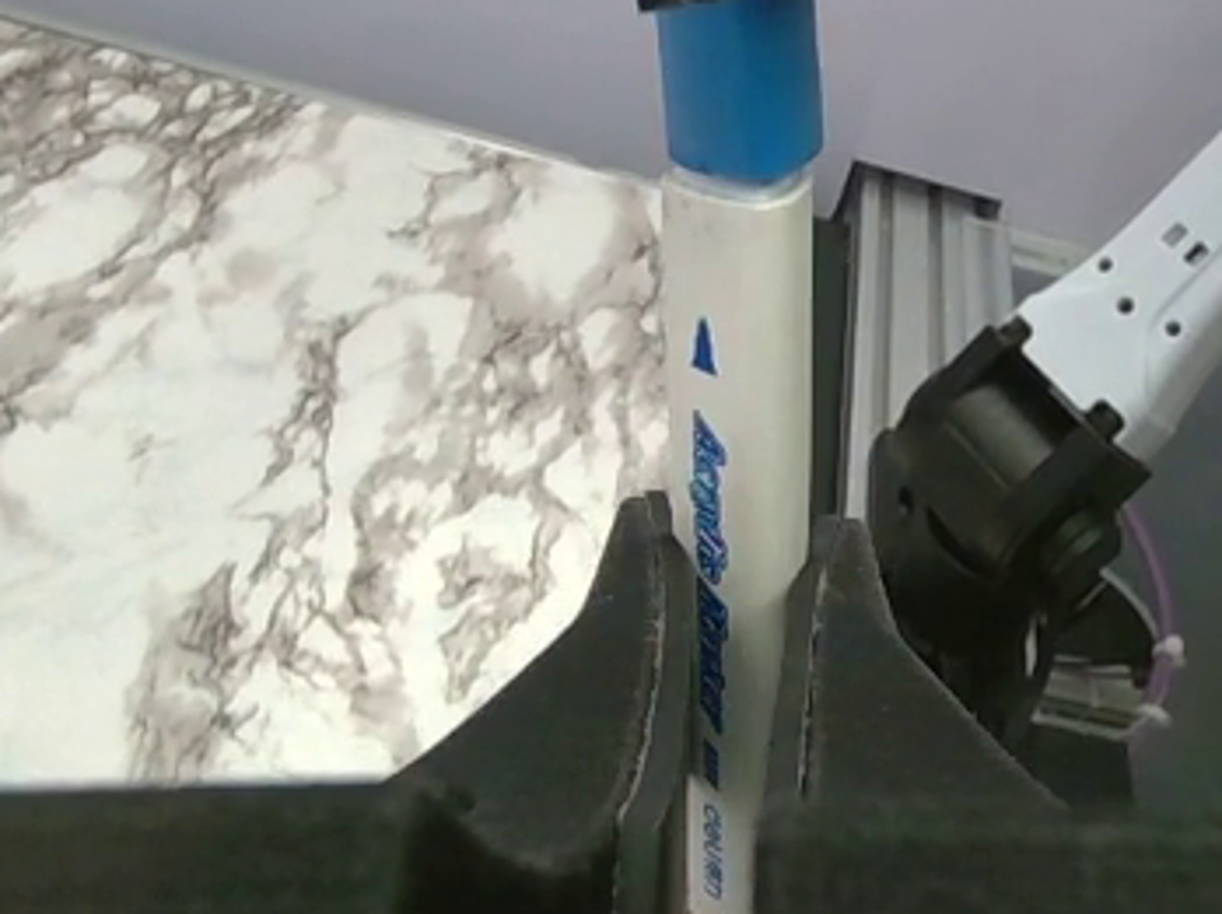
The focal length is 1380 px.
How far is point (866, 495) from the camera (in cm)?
63.0
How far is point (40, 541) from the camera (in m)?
0.497
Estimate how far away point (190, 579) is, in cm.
50.5
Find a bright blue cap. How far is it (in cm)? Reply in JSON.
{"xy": [737, 54], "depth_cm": 10.2}
